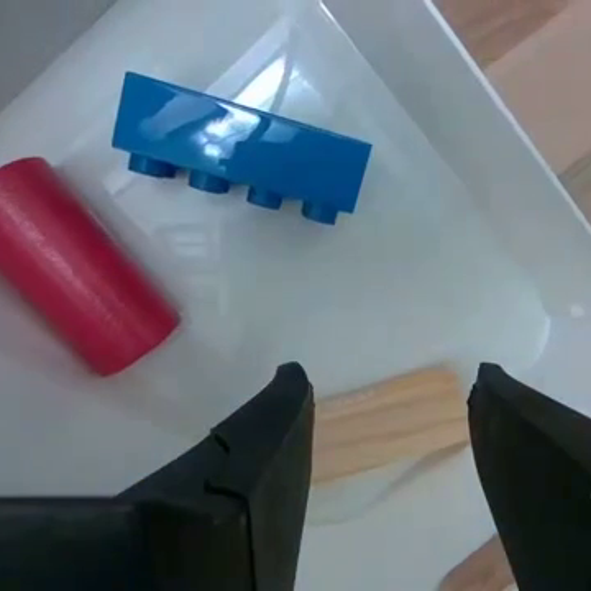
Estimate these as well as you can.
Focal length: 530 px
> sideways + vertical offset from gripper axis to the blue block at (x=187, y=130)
Move the gripper 0.049 m left and 0.050 m up.
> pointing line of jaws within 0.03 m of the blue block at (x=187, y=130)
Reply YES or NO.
NO.
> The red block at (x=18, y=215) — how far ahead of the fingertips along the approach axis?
0.041 m.
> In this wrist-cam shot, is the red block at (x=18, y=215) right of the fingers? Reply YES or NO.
NO.
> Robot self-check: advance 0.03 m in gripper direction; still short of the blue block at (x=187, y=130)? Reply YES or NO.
YES.
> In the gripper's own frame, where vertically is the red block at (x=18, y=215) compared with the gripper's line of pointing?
Just 0.029 m up.
